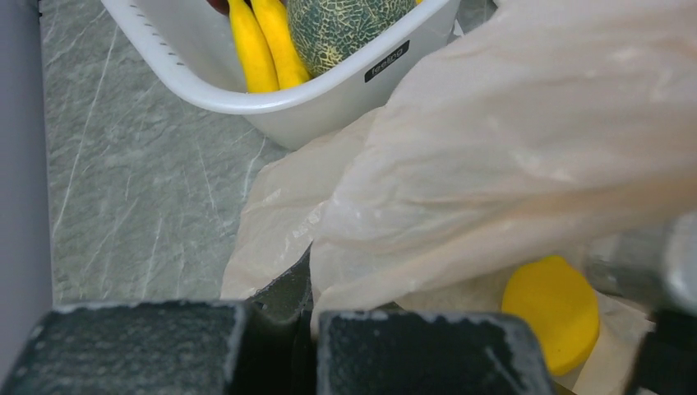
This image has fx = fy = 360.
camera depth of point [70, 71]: 0.449 m
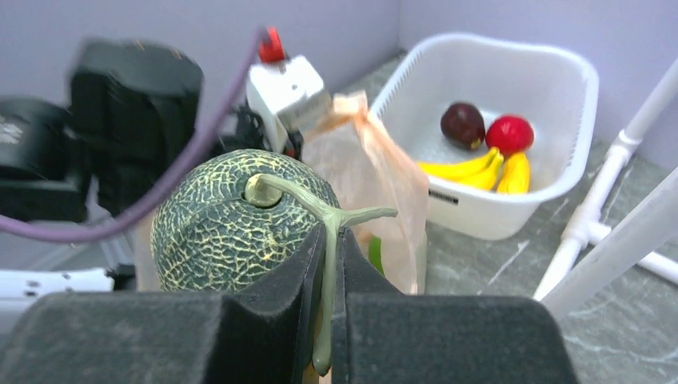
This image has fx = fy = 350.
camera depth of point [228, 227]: 0.152 m
